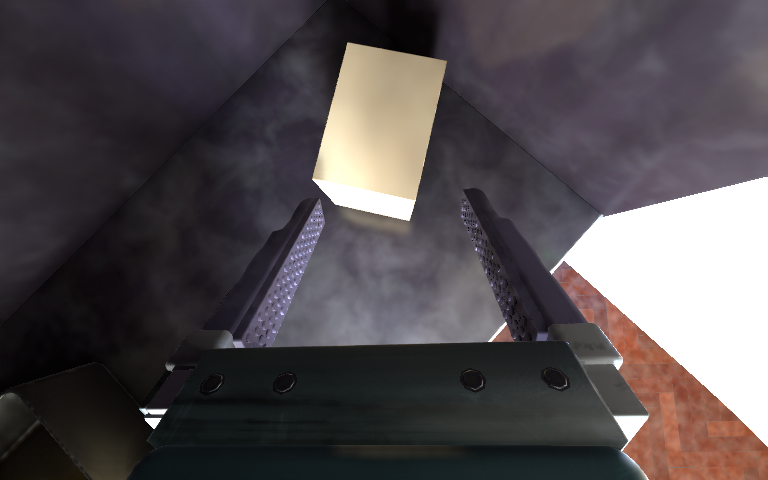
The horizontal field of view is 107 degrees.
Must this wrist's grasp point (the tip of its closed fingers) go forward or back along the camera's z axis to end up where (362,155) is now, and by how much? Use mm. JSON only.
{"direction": "forward", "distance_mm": 21}

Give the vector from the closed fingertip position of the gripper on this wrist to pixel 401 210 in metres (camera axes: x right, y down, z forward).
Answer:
(0.010, -0.003, 0.054)

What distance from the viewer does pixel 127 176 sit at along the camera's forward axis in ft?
0.84

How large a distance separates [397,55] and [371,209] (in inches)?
4.47

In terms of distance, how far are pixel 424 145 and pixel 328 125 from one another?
66mm

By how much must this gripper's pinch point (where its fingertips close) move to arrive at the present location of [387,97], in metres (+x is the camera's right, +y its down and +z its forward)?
(-0.002, -0.076, 0.025)

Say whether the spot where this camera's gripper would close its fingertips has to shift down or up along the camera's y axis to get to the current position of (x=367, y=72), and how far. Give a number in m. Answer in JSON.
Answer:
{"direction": "up", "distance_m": 0.094}

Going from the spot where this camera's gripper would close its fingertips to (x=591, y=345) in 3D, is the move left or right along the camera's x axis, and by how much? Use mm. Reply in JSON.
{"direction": "right", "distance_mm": 46}

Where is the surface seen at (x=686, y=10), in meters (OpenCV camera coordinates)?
(0.126, -0.096, 0.119)

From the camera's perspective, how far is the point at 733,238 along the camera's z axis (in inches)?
27.88

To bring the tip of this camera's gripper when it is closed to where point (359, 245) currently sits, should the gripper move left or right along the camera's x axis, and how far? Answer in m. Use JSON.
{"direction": "left", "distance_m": 0.026}

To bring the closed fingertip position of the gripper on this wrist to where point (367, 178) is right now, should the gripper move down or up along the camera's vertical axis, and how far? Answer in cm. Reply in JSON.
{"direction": "up", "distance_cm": 2.1}

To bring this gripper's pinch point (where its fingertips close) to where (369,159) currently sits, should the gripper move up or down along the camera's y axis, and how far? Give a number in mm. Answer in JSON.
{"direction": "up", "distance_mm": 33}

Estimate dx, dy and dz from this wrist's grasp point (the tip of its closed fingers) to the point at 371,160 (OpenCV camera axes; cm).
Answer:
(-1.2, -3.3, 2.1)

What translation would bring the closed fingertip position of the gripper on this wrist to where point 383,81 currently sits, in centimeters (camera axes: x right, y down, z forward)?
(-0.4, -8.8, 2.6)

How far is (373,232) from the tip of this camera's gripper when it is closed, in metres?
0.09

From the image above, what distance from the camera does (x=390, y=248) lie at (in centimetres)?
25.7

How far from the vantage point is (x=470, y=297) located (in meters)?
0.25

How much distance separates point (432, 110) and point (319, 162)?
0.08m

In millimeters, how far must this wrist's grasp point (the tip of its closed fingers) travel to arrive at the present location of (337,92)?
92
